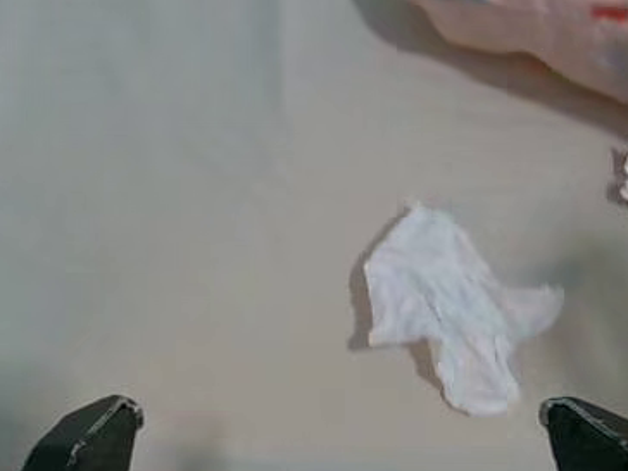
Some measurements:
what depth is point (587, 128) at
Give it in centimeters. Approx. 36.8 centimeters.
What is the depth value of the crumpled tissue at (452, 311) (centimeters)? Approx. 32.9 centimeters.
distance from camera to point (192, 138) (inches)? Approx. 14.6 inches.
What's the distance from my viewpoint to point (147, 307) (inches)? Approx. 13.0 inches.
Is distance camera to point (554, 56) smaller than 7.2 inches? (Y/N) N.
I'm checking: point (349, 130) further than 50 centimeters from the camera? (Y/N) N.
